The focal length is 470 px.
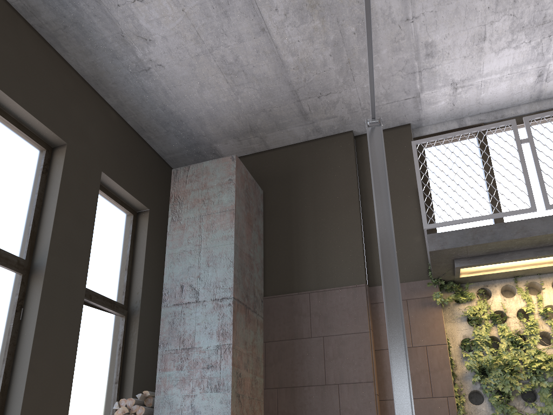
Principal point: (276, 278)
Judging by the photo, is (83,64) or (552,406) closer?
(552,406)

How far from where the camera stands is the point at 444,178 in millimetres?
5399

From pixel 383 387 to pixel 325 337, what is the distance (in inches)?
30.2

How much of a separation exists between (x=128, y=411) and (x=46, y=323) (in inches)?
45.2

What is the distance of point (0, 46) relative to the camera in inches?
155

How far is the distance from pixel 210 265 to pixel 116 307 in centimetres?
119

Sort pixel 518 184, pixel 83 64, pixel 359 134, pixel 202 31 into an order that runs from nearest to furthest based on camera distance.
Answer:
pixel 202 31
pixel 83 64
pixel 518 184
pixel 359 134

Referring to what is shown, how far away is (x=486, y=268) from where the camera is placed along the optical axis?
4.50 meters

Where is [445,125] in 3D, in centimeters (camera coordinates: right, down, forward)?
(199, -182, 559)

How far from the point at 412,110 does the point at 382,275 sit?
14.2 ft

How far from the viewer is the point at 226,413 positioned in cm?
420

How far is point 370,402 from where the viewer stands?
15.0 ft

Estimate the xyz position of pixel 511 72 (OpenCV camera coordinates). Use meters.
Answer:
(2.44, -2.14, 4.91)

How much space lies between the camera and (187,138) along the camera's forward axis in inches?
229

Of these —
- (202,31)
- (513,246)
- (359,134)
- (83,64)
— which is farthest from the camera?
(359,134)

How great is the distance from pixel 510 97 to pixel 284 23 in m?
2.71

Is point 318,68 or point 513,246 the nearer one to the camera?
point 513,246

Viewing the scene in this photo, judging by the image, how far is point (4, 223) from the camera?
156 inches

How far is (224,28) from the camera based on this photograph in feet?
14.3

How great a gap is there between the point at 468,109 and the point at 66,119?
4327mm

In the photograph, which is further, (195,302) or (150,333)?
(150,333)

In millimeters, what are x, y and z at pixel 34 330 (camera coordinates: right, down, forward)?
(-1978, 421, 3875)

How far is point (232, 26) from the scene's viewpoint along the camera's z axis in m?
4.34
